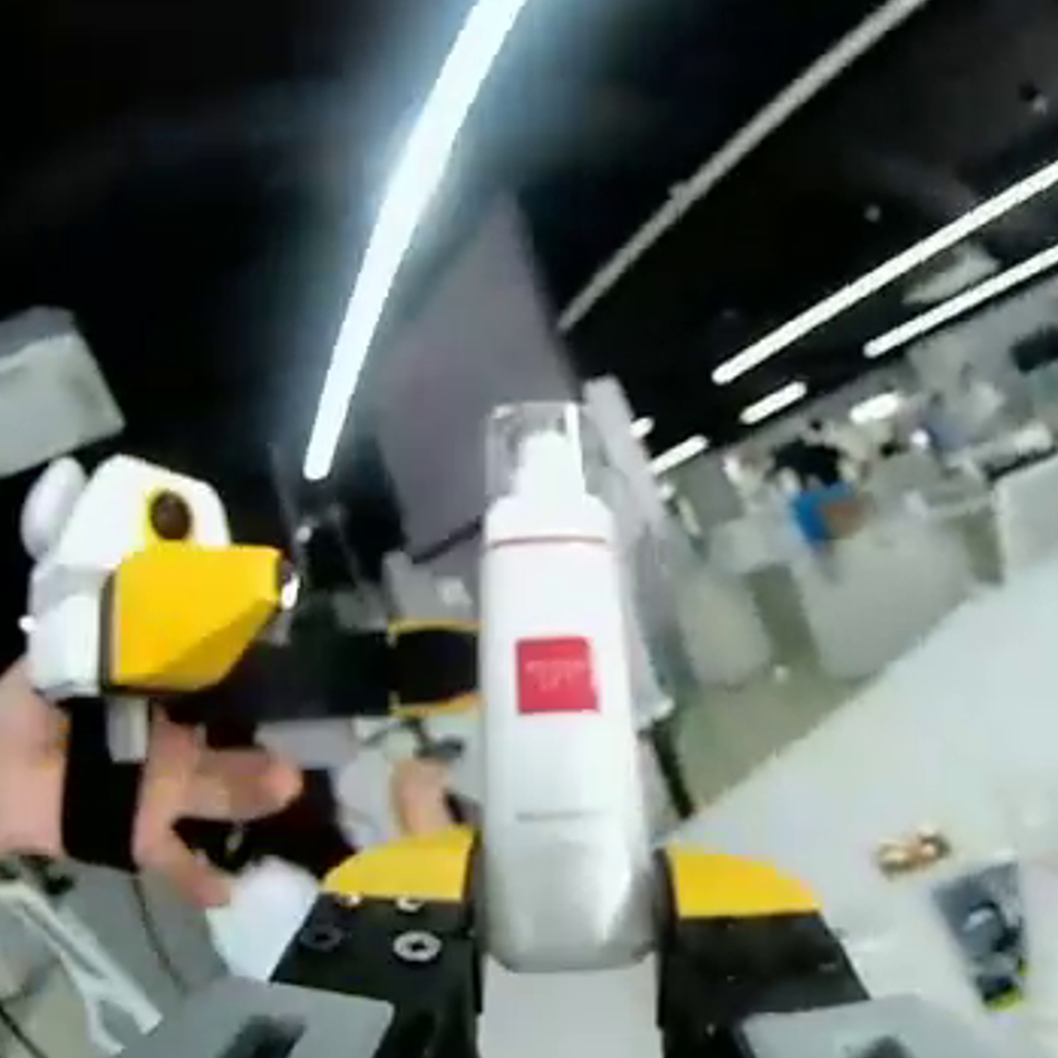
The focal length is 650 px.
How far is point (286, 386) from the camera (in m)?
3.52
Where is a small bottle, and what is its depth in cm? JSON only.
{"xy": [565, 820], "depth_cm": 9.9}
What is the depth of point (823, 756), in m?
0.75
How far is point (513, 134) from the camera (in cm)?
236.7
